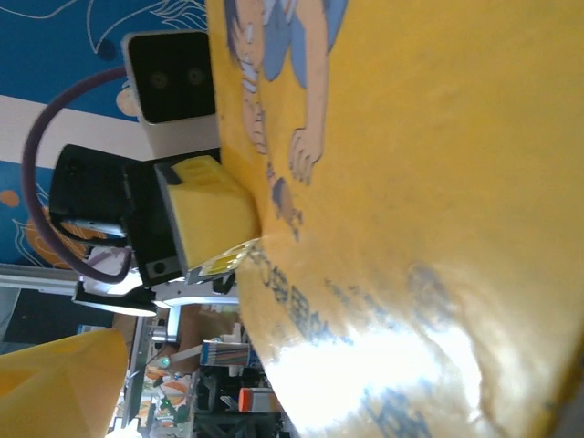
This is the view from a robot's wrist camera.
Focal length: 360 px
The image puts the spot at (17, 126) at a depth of 64.8 centimeters.
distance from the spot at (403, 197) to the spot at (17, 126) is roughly 80.0 centimeters
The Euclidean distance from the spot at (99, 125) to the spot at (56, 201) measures 51.7 centimeters.
